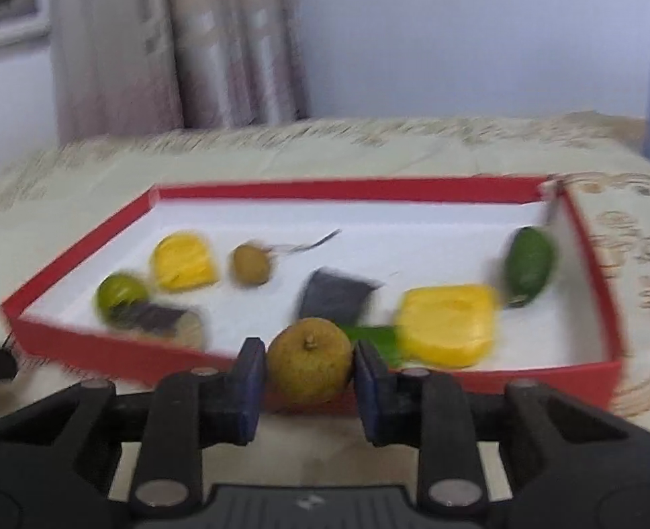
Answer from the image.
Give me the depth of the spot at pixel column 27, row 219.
46.1 cm
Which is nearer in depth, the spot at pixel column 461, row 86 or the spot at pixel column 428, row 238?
the spot at pixel column 428, row 238
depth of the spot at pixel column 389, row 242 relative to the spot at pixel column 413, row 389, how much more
23.5 cm
